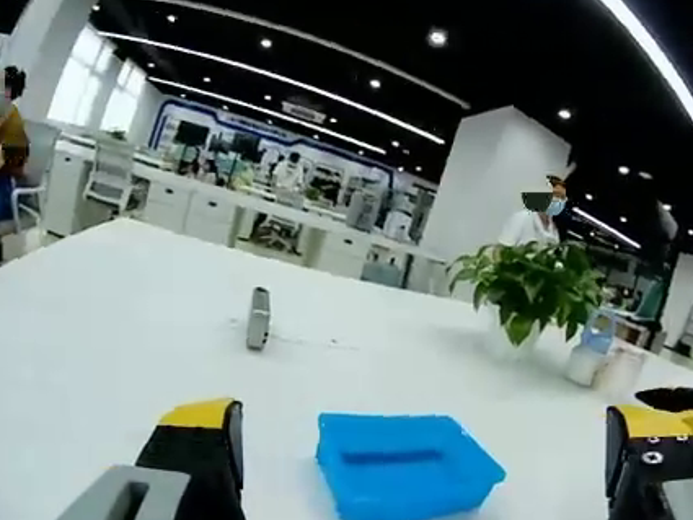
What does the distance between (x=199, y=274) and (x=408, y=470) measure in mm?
635

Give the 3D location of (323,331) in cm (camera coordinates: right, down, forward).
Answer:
(-4.9, 14.3, 68.5)

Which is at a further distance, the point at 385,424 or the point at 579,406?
the point at 579,406

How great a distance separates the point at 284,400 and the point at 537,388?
53.1cm

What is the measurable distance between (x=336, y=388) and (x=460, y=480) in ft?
0.806

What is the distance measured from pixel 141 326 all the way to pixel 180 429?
46.8 cm

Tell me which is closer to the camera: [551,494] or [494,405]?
[551,494]

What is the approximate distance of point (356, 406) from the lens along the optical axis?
17.82 inches

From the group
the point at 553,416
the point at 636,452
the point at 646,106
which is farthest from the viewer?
the point at 646,106

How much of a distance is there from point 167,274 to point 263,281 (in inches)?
10.47

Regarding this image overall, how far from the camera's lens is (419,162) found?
4225 mm

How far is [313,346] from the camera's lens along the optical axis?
61.0cm

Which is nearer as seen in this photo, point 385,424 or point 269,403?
point 385,424

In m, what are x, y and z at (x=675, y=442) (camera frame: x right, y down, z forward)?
(0.088, 0.057, 0.053)

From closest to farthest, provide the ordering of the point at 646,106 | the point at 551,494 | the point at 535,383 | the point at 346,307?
the point at 551,494, the point at 535,383, the point at 346,307, the point at 646,106

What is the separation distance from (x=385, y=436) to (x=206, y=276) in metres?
0.590

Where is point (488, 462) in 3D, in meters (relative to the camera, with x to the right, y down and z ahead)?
(0.123, 0.198, 0.269)

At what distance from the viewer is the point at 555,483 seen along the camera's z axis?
315 millimetres

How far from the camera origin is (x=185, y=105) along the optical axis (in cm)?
453.9

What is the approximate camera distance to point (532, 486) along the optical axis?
313 mm

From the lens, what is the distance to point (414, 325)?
88.2cm

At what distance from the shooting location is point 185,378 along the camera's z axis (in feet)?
1.278

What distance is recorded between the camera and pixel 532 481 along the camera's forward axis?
322 millimetres
